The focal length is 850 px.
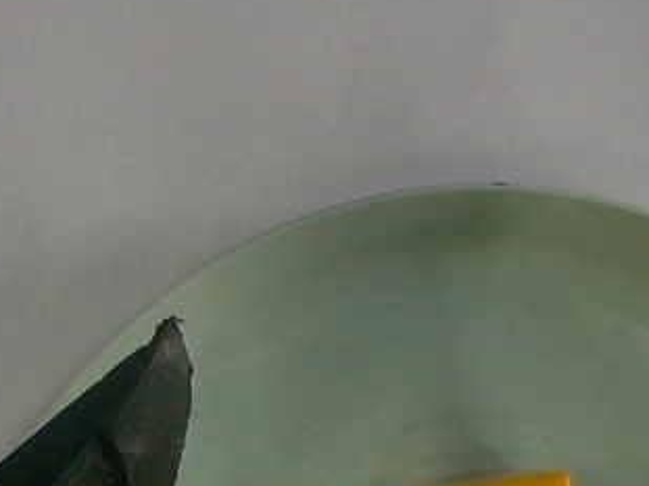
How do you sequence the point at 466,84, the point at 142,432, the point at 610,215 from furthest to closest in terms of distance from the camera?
1. the point at 466,84
2. the point at 610,215
3. the point at 142,432

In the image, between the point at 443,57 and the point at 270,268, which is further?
the point at 443,57

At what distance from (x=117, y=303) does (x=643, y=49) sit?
12.9cm

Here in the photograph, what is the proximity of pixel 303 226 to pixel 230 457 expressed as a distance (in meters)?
0.04

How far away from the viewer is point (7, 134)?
182 mm

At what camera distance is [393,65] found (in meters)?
0.19

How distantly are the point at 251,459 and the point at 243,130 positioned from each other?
67 millimetres

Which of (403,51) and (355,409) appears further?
(403,51)

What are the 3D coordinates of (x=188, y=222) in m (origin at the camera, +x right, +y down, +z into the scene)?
(-0.027, -0.004, 0.176)

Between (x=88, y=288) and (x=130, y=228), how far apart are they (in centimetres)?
1.4

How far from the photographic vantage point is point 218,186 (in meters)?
0.18

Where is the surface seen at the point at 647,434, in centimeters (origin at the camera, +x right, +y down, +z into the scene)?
(6.2, 3.8, 15.8)

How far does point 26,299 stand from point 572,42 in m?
0.13

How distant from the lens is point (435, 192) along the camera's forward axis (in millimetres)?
154

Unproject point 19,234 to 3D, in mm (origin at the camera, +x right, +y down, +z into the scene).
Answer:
(-59, -2, 176)

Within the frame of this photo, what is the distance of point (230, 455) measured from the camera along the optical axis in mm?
157

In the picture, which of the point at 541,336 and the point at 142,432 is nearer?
the point at 142,432

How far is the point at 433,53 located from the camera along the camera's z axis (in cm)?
18.7

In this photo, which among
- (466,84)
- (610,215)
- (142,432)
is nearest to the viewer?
(142,432)

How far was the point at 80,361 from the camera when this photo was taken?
0.518 feet

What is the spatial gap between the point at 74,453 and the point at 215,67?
0.12 meters

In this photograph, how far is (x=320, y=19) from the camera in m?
0.19

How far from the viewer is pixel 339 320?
0.529 feet
